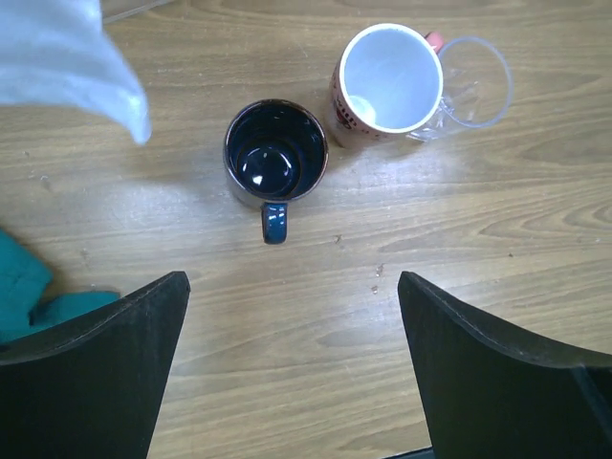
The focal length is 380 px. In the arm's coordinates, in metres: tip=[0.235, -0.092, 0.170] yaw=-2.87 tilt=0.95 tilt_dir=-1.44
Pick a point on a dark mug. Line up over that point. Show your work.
Dark mug: at (275, 158)
Spot straight below the gripper: (262, 268)
Offset right in the picture ≈ 0.010 m
Offset up in the picture ≈ 0.087 m
Picture right, in the arm's axes = (cos(yaw), sin(yaw)) = (cos(-2.87), sin(-2.87)) = (-0.963, -0.268)
Picture up, in the arm's axes = (-sin(yaw), cos(yaw)) = (0.268, -0.963)
Move = offset right × picture right + offset up × picture up = 0.010 × (-0.963, -0.268) + 0.087 × (0.268, -0.963) = (0.014, -0.086) m
New position = tip + move = (0.235, -0.092) + (0.014, -0.086) = (0.249, -0.178) m
Length of the move = √(0.014² + (-0.086)²) = 0.087 m
Lined up before the move (within 0.02 m)? 0.087 ≥ 0.02, so no
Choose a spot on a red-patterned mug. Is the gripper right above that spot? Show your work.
Red-patterned mug: at (387, 80)
Spot straight below the gripper: (262, 268)
Offset right in the picture ≈ 0.086 m
Offset up in the picture ≈ 0.138 m
Picture right, in the arm's axes = (cos(yaw), sin(yaw)) = (cos(-2.87), sin(-2.87)) = (-0.963, -0.268)
Picture up, in the arm's axes = (-sin(yaw), cos(yaw)) = (0.268, -0.963)
Move = offset right × picture right + offset up × picture up = 0.086 × (-0.963, -0.268) + 0.138 × (0.268, -0.963) = (-0.046, -0.156) m
New position = tip + move = (0.235, -0.092) + (-0.046, -0.156) = (0.189, -0.248) m
Length of the move = √((-0.046)² + (-0.156)²) = 0.163 m
Lined up (within 0.02 m)? 0.163 ≥ 0.02, so no
